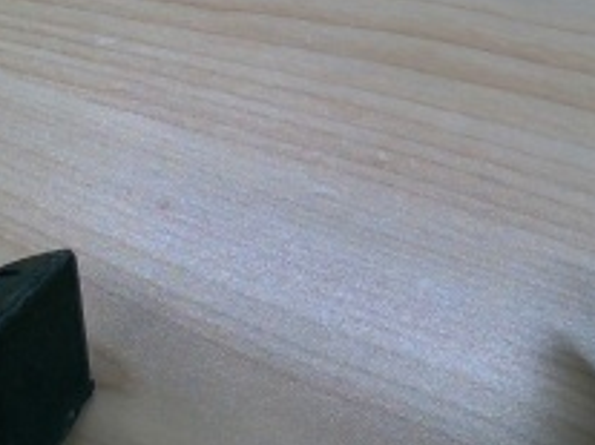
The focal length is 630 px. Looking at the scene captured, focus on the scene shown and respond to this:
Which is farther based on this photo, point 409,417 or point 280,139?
point 280,139

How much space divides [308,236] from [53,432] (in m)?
0.053

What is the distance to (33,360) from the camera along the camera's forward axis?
73 mm

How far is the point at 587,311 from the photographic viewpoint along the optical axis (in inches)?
4.11

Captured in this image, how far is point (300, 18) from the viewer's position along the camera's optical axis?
139 millimetres

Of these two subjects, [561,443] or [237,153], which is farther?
[237,153]

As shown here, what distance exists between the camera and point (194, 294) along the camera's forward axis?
106mm

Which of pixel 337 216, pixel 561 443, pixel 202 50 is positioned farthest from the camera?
pixel 202 50

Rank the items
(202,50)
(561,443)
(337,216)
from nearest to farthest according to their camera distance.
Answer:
(561,443) → (337,216) → (202,50)

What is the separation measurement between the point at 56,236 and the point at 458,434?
0.076m

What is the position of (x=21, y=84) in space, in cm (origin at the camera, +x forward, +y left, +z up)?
(12.9, 5.7, 2.8)

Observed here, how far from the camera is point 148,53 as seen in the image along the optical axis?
13.4 centimetres

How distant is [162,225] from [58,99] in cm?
3.8

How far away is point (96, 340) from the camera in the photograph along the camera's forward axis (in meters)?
0.102

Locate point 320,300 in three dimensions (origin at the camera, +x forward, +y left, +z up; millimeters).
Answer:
(105, -4, -13)

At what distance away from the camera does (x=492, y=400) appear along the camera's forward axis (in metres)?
0.097

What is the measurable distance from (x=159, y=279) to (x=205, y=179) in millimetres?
22

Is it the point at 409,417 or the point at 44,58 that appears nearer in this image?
the point at 409,417

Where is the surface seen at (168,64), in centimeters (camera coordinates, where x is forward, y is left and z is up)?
(13.2, 2.7, 3.3)

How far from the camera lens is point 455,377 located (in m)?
0.099

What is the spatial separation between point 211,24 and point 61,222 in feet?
0.181

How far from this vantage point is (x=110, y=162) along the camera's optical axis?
12.0cm
